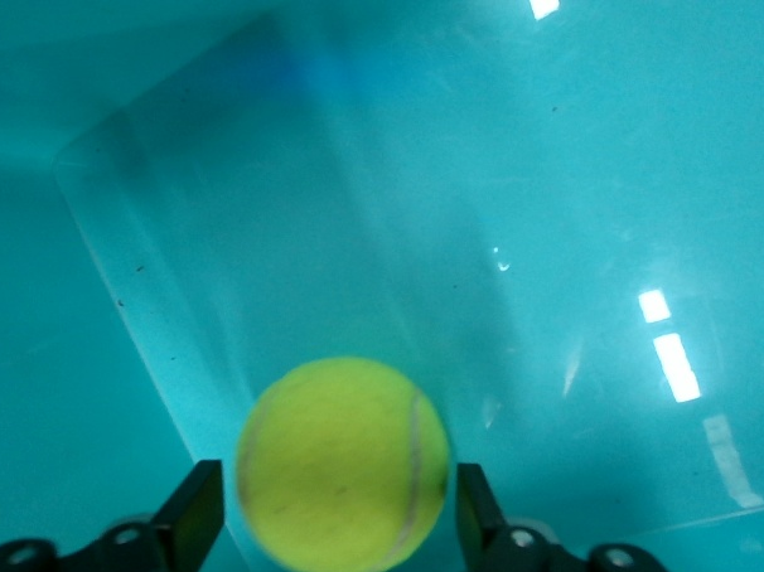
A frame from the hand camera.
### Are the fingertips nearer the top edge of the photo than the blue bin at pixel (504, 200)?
No

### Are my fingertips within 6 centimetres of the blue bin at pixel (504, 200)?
No

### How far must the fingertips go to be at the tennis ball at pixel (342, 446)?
3 centimetres

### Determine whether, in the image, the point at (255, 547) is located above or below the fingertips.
Below

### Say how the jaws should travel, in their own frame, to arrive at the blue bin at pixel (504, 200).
5 centimetres to the right, 9 centimetres up, 1 centimetre forward

